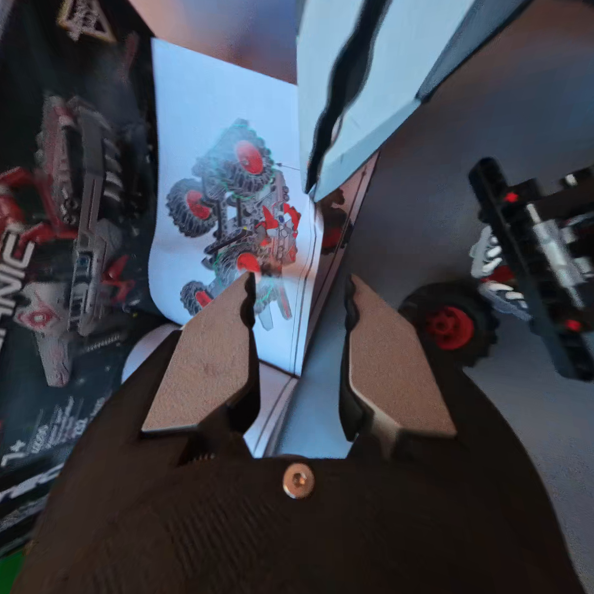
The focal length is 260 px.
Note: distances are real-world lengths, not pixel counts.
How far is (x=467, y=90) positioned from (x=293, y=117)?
5.40 inches

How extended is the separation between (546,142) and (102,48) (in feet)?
0.869

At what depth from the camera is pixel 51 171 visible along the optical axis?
5.03 inches

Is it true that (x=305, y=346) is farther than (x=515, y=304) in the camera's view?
Yes

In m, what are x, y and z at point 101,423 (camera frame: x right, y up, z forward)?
(-0.047, -0.031, 0.064)

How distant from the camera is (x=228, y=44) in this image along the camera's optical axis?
0.249 metres

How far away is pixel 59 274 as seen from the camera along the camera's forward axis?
144 mm

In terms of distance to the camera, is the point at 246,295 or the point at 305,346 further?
the point at 305,346

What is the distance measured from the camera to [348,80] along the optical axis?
0.390ft

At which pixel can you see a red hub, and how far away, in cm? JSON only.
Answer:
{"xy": [451, 321], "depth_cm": 16.3}

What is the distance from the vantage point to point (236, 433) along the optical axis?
0.061 m

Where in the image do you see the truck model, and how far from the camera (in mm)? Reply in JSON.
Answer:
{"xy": [544, 258], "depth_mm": 93}

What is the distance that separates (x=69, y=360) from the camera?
0.535ft

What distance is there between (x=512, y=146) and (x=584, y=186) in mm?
122

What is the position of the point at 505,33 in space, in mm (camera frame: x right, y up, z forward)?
(148, 186, 184)

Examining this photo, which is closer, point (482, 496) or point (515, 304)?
point (482, 496)

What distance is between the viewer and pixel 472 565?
0.128 feet

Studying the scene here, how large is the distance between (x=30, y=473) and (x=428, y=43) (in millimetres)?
301

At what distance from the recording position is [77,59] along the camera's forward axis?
124 millimetres
